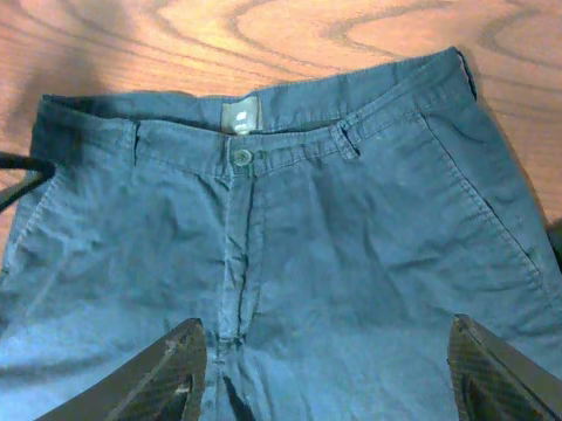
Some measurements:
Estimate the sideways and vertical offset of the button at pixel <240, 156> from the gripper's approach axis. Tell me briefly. It's 79 mm left and 30 mm down.
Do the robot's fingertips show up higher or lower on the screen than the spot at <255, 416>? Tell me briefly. In the image, the robot's fingertips appear higher than the spot at <255, 416>.
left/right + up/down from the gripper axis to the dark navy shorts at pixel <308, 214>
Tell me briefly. Move 15 mm left and 72 mm down.
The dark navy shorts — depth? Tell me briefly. Maybe 334 mm.
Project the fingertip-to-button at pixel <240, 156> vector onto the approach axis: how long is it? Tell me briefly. 268 mm or so.
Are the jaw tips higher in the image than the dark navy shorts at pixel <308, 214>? No.
